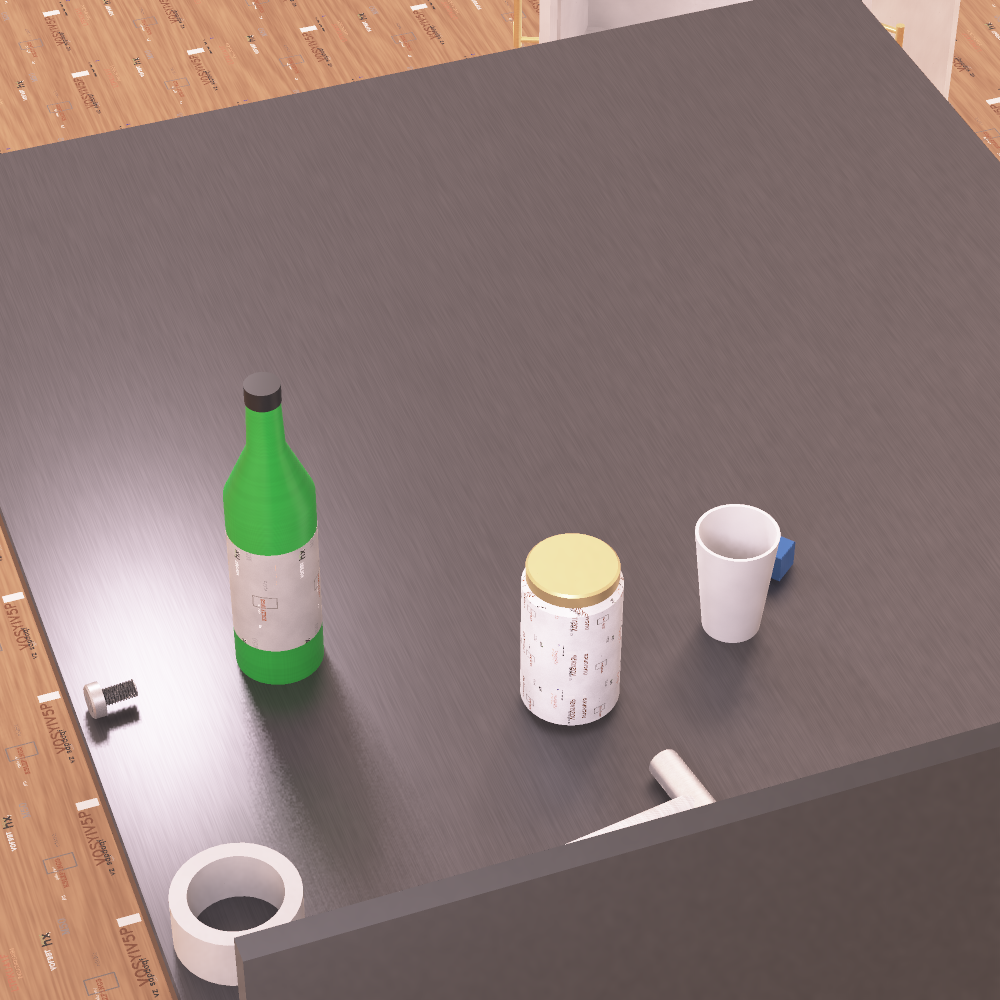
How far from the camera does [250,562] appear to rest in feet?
7.856

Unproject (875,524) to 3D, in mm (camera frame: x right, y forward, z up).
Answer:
(340, 2638, -22)

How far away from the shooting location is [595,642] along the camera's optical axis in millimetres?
2384

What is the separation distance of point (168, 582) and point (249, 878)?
14.75 inches

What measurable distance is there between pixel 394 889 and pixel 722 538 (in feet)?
1.436

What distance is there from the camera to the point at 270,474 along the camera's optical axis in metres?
2.348

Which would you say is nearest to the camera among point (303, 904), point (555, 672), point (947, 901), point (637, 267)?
point (947, 901)

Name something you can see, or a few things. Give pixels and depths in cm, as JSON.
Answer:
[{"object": "cup", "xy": [734, 569], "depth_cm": 245.3}]

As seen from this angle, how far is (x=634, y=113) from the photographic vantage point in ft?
10.249

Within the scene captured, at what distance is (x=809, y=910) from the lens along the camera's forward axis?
6.463 feet

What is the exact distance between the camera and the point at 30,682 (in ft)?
12.335

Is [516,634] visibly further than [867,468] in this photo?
No

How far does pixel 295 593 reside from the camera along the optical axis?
2.421 m

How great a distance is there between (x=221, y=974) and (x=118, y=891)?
1290 millimetres

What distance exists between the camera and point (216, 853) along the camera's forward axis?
7.482ft

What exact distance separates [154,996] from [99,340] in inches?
35.96

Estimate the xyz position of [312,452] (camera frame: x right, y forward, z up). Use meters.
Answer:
(-0.174, 2.710, 0.044)
